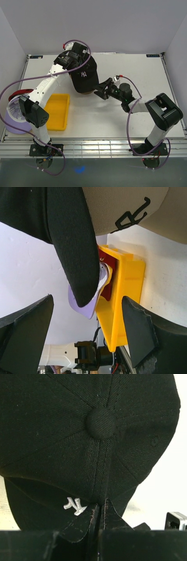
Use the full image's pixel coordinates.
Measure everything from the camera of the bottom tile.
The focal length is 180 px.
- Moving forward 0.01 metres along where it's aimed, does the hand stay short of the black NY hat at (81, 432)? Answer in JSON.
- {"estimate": true}
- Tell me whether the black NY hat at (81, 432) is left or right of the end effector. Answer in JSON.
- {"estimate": "left"}
